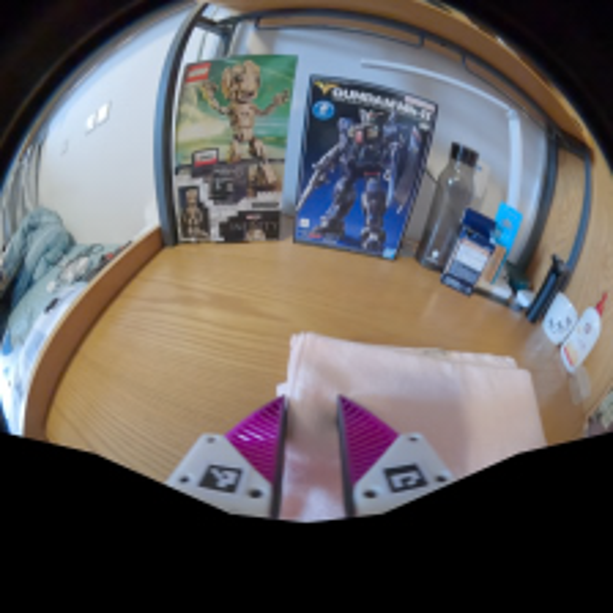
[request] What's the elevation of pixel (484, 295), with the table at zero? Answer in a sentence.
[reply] It's 0.0 inches up.
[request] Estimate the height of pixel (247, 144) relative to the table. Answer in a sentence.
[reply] It's 7.0 inches up.
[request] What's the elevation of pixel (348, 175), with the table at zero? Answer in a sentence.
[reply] It's 5.5 inches up.
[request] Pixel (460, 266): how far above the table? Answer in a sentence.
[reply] It's 1.9 inches up.
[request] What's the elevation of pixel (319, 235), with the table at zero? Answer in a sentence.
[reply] It's 1.0 inches up.
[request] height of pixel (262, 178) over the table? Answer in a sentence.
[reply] Its height is 4.6 inches.
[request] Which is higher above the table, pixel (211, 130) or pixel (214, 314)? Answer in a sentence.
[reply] It's pixel (211, 130).
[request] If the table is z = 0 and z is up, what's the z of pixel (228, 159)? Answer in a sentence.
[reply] Its height is 6.0 inches.
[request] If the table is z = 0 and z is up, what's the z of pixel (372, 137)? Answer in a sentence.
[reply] Its height is 8.3 inches.
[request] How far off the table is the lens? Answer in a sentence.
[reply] It's 7.9 inches up.
